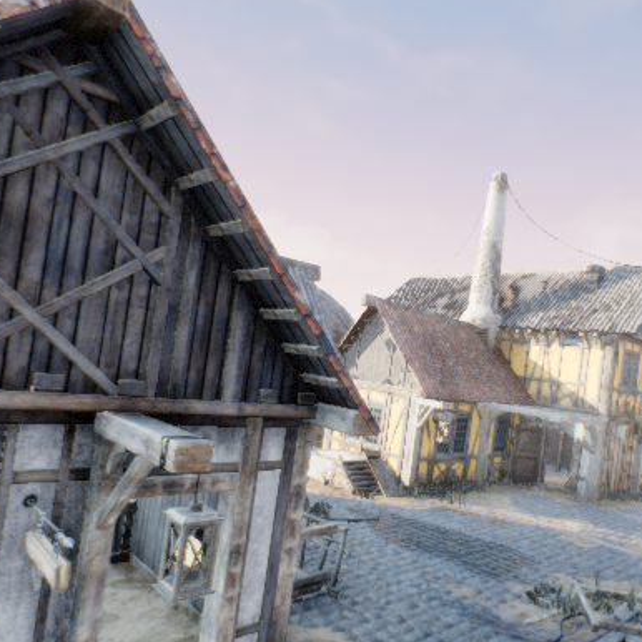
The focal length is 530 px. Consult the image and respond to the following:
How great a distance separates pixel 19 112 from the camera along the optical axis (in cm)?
422

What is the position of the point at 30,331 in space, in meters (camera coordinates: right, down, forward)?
(-2.08, 0.10, 4.27)

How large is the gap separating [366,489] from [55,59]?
13.1 metres

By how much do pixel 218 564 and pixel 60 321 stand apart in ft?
9.65

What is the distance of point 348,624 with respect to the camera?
7.25m

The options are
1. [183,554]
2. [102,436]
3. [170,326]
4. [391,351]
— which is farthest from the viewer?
[391,351]

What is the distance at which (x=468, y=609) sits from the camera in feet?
26.1

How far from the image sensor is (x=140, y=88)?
14.5 ft

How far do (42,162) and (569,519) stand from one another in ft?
49.3

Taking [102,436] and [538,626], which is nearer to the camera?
[102,436]

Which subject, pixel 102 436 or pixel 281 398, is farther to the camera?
pixel 281 398

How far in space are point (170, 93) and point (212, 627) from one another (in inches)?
196

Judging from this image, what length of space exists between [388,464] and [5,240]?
13.7 m

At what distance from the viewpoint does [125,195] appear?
4654 mm

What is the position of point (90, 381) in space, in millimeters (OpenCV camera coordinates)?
(-1775, 502, 4512)

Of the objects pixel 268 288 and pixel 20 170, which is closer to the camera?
pixel 20 170

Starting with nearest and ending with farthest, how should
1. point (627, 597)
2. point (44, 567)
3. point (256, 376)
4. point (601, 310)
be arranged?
point (44, 567) → point (256, 376) → point (627, 597) → point (601, 310)

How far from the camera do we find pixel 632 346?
18247 millimetres

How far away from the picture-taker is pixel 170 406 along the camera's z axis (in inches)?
191

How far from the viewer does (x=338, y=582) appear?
864cm

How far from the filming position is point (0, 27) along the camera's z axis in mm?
3595

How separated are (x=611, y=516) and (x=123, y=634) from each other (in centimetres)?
1416

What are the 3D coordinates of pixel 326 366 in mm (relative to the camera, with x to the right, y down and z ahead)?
(87, 464, 5238)
